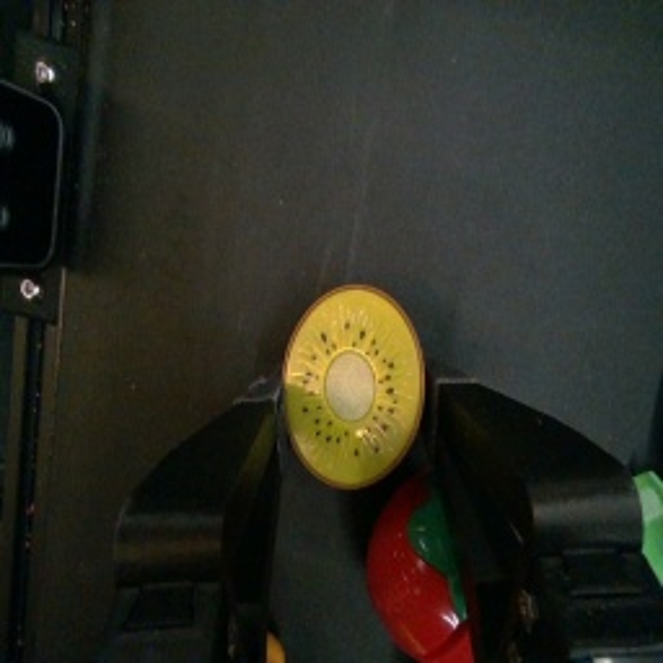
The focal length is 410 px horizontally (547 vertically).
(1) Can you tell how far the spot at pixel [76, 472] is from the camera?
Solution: 17.7 centimetres
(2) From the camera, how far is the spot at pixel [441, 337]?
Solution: 16.7 centimetres
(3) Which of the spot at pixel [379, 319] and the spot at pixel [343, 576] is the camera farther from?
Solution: the spot at pixel [343, 576]
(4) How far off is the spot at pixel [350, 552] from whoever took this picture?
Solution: 17.1 centimetres
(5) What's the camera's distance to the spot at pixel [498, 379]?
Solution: 16.8 centimetres
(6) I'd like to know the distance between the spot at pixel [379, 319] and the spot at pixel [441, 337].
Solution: 5.6 centimetres
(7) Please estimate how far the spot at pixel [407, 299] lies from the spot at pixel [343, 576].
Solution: 9.2 centimetres
